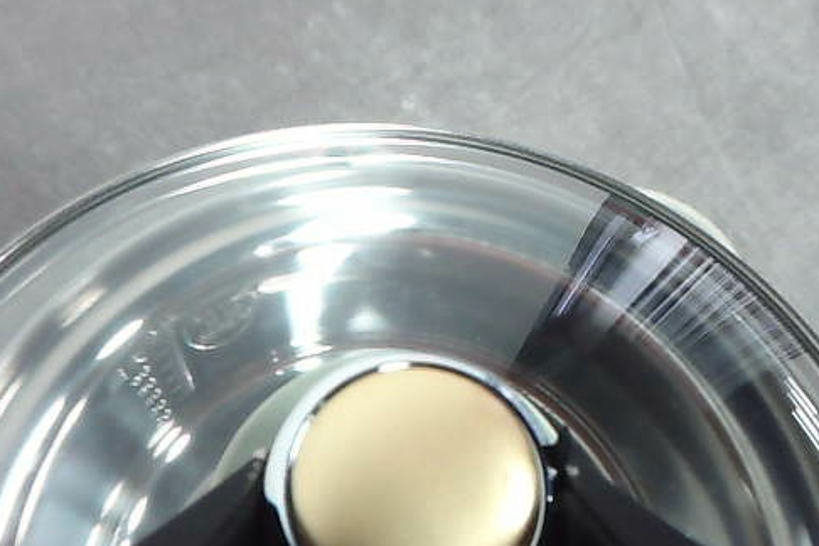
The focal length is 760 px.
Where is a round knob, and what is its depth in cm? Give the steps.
Pixel: (417, 477)
Endpoints: (290, 492), (541, 492)
Span in pixels = 541 - 290 = 251 px
Real span ~ 3.5 cm
Distance = focal length * real span / span in pixels = 760 * 3.5 / 251 = 10.6 cm
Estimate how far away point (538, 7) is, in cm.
50.0
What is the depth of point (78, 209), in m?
0.176
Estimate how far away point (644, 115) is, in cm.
46.3
